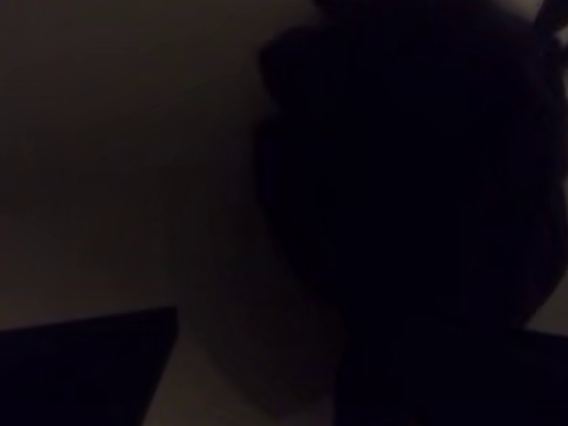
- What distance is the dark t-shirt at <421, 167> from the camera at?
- 22.0 centimeters, roughly.
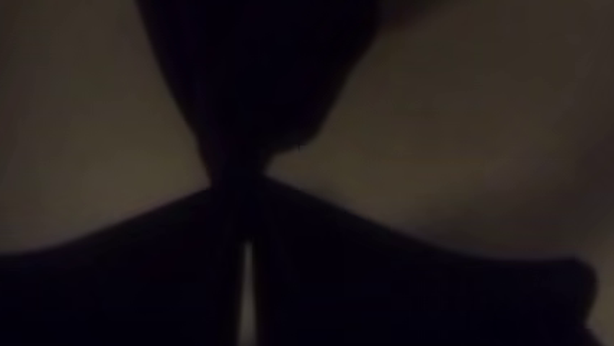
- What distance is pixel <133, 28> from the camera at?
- 23.0 centimeters, roughly.
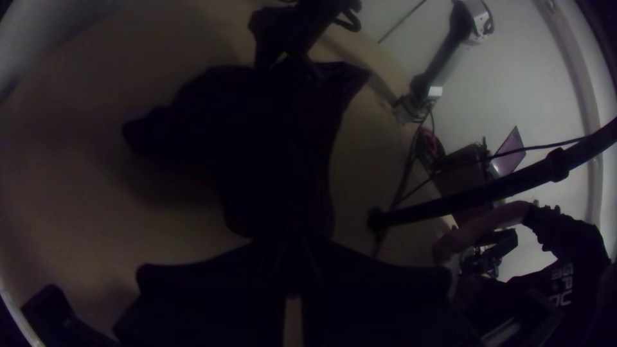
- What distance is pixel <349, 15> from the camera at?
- 24.0 centimeters, roughly.
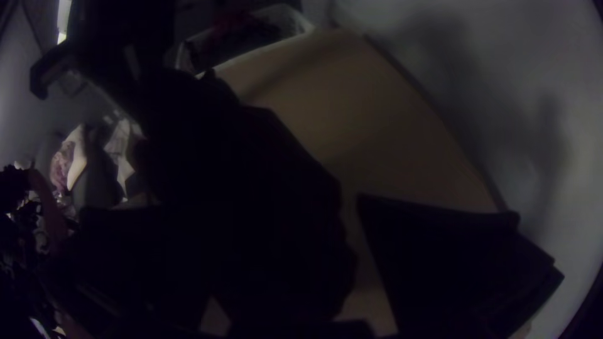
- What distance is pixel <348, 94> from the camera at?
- 54.0 centimeters, roughly.
